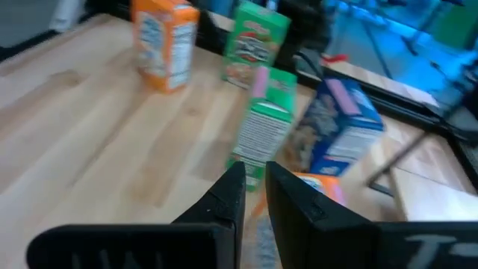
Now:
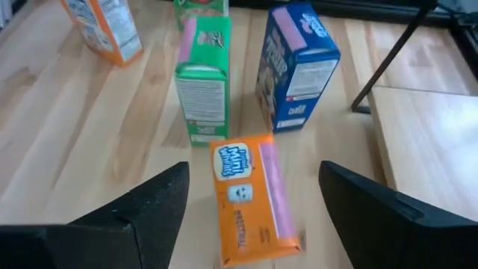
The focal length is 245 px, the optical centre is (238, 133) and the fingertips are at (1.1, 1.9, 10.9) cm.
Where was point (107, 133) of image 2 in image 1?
[137, 149]
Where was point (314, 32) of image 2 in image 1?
[364, 104]
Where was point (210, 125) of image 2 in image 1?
[252, 164]
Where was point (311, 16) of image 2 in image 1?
[361, 92]
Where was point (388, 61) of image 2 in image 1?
[405, 151]
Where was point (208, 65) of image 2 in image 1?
[279, 106]
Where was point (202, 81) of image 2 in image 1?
[270, 119]
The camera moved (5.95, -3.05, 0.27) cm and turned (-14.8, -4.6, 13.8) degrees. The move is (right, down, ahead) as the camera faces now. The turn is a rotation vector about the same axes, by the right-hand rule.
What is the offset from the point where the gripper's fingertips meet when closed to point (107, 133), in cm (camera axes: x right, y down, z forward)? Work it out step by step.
In image 1: (137, 149)
Lens distortion: small
Without the rotation = (137, 149) rotated by (14.8, 4.6, -13.8) degrees = (158, 107)
Disparity in x = 158 - 107 = 51 px
Pixels from centre = 158 - 238 = -80 px
Depth = (focal length · move right - pixels from centre · move ahead) / disparity = (245 · 5.95 - (-80) · 0.27) / 51 = (1457.75 - (-21.6)) / 51 = 1479.35 / 51 = 29.0 cm
Right of the camera = (x - centre x) · depth / focal length = (107 - 238) · 29.0 / 245 = -15.5 cm
Down from the camera = (y - centre y) · depth / focal length = (133 - 133) · 29.0 / 245 = 0.0 cm
From the fingertips = (right, down, depth) - fingertips = (-15.5, 0.0, 29.0) - (1.1, 1.9, 10.9) = (-16.6, -1.9, 18.1) cm
If I closed now, would that point be between the fingertips? no
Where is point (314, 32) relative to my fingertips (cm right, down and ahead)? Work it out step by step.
In image 1: (364, 104)
Lens distortion: small
Without the rotation = (364, 104) rotated by (14.8, 4.6, -13.8) degrees = (382, -3)
Disparity in x = 382 - 314 = 68 px
Pixels from centre = 382 - 238 = 144 px
Depth = (focal length · move right - pixels from centre · move ahead) / disparity = (245 · 5.95 - 144 · 0.27) / 68 = (1457.75 - 38.88) / 68 = 1418.87 / 68 = 20.9 cm
Right of the camera = (x - centre x) · depth / focal length = (314 - 238) · 20.9 / 245 = 6.5 cm
Down from the camera = (y - centre y) · depth / focal length = (32 - 133) · 20.9 / 245 = -8.6 cm
From the fingertips = (right, down, depth) - fingertips = (6.5, -8.6, 20.9) - (1.1, 1.9, 10.9) = (5.4, -10.5, 10.0) cm
If I closed now, would that point be between the fingertips? no
